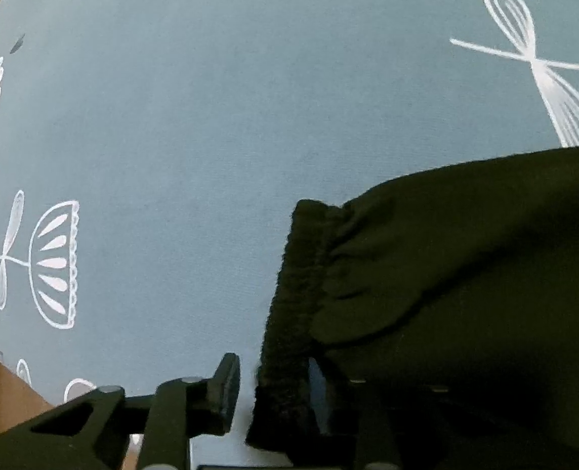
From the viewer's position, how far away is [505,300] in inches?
4.62

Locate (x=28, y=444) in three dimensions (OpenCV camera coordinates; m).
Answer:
(-0.053, 0.041, 0.054)

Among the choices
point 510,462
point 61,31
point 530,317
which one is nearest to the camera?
point 510,462

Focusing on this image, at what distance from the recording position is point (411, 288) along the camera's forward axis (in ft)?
0.43

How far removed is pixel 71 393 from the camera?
20.1cm

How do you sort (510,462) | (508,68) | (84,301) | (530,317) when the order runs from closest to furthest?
(510,462)
(530,317)
(508,68)
(84,301)

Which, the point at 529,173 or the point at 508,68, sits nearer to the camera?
the point at 529,173

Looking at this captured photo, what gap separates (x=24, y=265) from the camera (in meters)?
0.24

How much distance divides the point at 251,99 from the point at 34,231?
19.7 centimetres

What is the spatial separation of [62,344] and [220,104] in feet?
0.60

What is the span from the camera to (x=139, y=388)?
0.18 m

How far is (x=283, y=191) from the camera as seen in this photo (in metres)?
0.17

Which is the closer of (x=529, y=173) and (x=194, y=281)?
(x=529, y=173)

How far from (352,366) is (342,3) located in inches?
7.30

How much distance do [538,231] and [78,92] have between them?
1.046 feet

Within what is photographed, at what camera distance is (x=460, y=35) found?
0.15 meters

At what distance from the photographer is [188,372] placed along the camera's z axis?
0.562 feet

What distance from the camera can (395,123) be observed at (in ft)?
0.52

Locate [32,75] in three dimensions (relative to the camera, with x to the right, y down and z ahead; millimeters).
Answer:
(-273, -182, 313)

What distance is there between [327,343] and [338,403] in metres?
0.05

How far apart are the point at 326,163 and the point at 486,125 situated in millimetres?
74

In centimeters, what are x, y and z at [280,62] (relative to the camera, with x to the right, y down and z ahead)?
(-0.4, -9.3, 18.8)

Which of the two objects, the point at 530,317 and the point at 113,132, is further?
the point at 113,132
